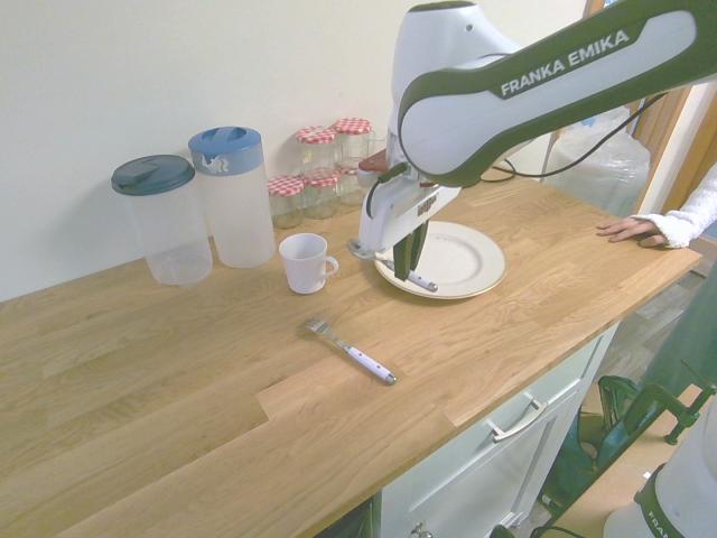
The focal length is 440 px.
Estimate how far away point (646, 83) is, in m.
0.28
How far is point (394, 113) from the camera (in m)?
0.50
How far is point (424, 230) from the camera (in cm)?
61.5
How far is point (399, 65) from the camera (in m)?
0.46
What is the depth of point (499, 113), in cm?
33.5
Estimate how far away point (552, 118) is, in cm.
31.7
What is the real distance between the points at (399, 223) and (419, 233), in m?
0.09
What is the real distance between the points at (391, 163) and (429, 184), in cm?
5.3
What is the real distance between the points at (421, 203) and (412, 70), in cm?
16.3
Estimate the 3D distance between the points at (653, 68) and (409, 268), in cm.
39.4
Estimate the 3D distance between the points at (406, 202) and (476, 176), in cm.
15.6
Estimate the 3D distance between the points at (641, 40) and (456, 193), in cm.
36.3
